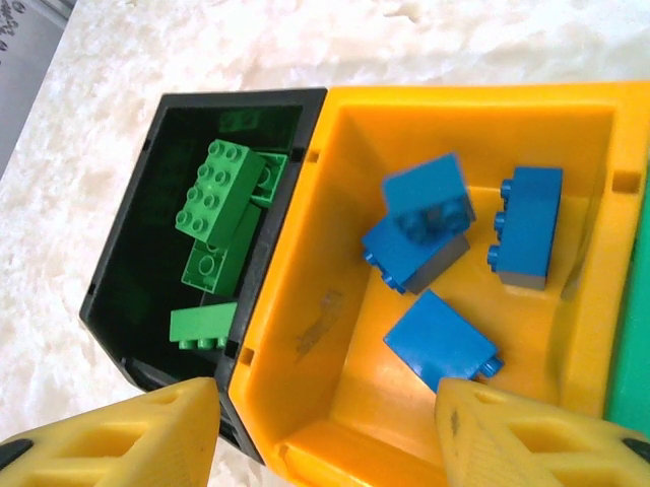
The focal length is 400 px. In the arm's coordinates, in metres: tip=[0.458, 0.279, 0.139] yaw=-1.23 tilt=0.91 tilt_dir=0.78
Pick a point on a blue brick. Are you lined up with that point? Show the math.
Blue brick: at (432, 337)
Where the gripper would land if it went straight down: (447, 393)
Offset right in the image ≈ 0.003 m
Offset up in the image ≈ 0.023 m
Image right, in the arm's axes = (cos(yaw), sin(yaw)) = (cos(-1.23), sin(-1.23)) = (0.334, -0.942)
Image up, in the arm's axes = (-sin(yaw), cos(yaw)) = (0.942, 0.334)
Move = offset right × image right + offset up × image up = 0.003 × (0.334, -0.942) + 0.023 × (0.942, 0.334) = (0.023, 0.005) m
Goal = tip + move = (0.458, 0.279) + (0.023, 0.005) = (0.481, 0.284) m
Distance to move = √(0.023² + 0.005²) = 0.024 m
Lined up (within 0.02 m)? 0.024 ≥ 0.02, so no
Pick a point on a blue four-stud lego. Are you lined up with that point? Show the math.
Blue four-stud lego: at (428, 200)
Where the gripper would land if it went straight down: (447, 393)
Offset right in the image ≈ 0.014 m, ignoring height (the point only appears left of the landing spot because of the viewpoint)
Offset up in the image ≈ 0.075 m
Image right, in the arm's axes = (cos(yaw), sin(yaw)) = (cos(-1.23), sin(-1.23)) = (0.334, -0.942)
Image up, in the arm's axes = (-sin(yaw), cos(yaw)) = (0.942, 0.334)
Move = offset right × image right + offset up × image up = 0.014 × (0.334, -0.942) + 0.075 × (0.942, 0.334) = (0.075, 0.012) m
Goal = tip + move = (0.458, 0.279) + (0.075, 0.012) = (0.533, 0.291) m
Distance to move = √(0.075² + 0.012²) = 0.076 m
Lined up (within 0.02 m)? 0.076 ≥ 0.02, so no
